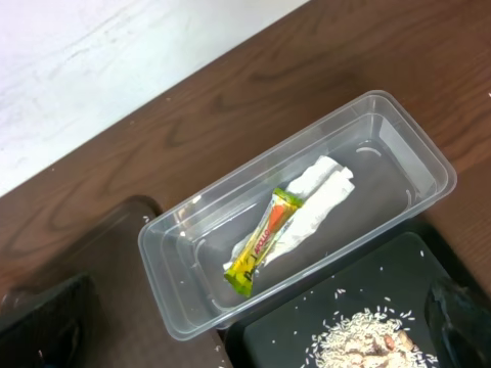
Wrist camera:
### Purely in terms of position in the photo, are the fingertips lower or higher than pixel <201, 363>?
Higher.

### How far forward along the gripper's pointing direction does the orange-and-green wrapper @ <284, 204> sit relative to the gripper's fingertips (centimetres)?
About 30.2 cm.

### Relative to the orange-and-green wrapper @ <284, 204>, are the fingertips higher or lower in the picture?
Lower.

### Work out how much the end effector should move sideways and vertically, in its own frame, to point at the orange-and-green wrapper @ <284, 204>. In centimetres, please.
Right: 3.2 cm; down: 13.1 cm.

